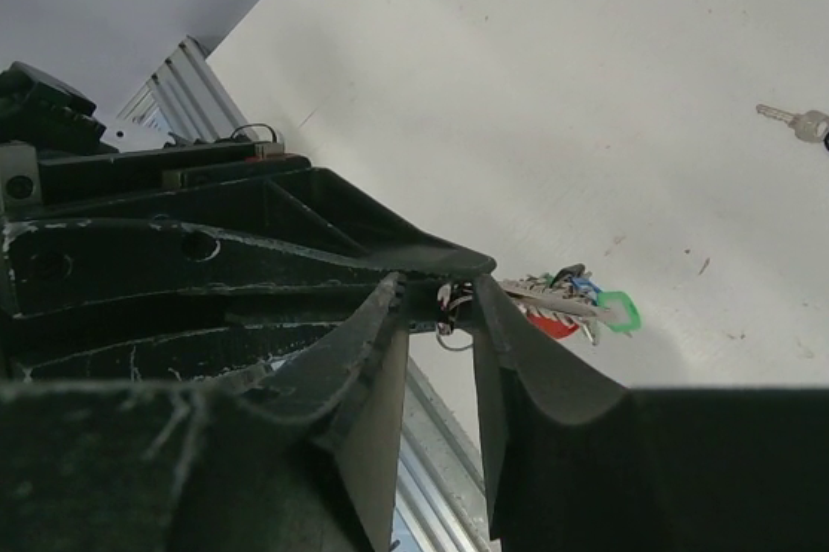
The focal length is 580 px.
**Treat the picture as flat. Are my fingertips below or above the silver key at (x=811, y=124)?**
below

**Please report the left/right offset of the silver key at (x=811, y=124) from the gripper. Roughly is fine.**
11 inches to the right

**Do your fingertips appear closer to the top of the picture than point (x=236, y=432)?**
yes

